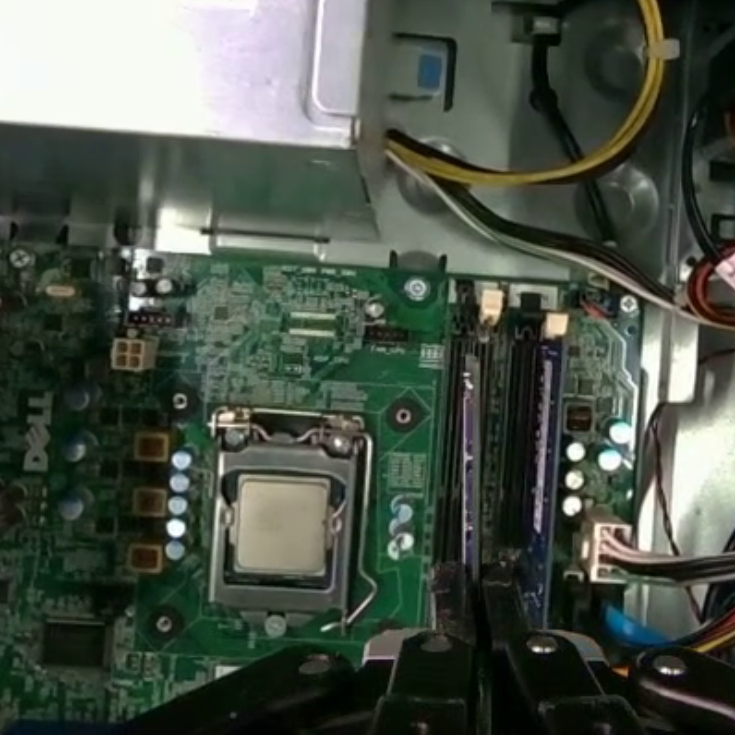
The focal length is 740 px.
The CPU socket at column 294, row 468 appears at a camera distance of 242mm.
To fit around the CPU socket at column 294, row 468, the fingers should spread 48mm.
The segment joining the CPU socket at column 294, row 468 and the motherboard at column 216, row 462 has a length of 26mm.
